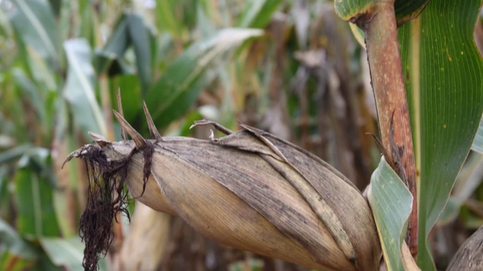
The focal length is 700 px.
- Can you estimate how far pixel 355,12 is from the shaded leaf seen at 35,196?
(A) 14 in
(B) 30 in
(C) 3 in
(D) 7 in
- B
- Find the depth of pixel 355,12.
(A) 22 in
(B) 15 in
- A
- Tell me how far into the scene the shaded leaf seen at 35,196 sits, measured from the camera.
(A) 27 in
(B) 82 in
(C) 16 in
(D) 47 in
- D
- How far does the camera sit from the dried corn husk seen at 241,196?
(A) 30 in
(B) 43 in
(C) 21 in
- C
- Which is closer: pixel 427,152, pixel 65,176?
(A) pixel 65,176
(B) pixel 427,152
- B
